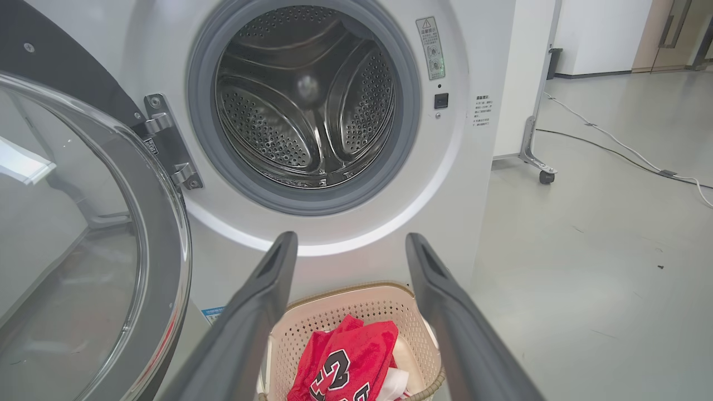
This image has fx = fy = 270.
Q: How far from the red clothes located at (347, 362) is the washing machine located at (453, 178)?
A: 35.0 centimeters.
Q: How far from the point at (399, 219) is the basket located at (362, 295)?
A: 17.7 centimeters.
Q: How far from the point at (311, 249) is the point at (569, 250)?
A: 80.5 centimeters.
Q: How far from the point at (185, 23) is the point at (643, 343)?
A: 103.6 centimeters.
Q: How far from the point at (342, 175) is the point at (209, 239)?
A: 26.4 centimeters.
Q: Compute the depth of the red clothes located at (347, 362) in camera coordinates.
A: 41.3 centimeters.
